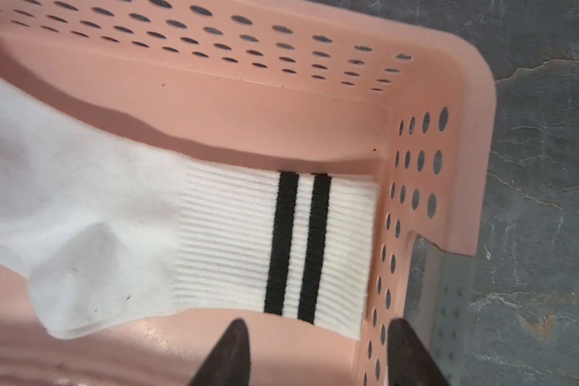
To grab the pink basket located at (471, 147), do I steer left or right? Right.
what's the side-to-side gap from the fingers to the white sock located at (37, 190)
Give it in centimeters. Left: 13.9 centimeters.
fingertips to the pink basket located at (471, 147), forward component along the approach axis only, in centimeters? 3.5 centimeters.
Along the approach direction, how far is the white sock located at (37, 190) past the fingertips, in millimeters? 79 millimeters.
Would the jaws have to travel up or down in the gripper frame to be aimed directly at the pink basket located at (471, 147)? Up.
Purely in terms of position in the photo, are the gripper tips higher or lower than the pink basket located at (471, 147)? Lower.
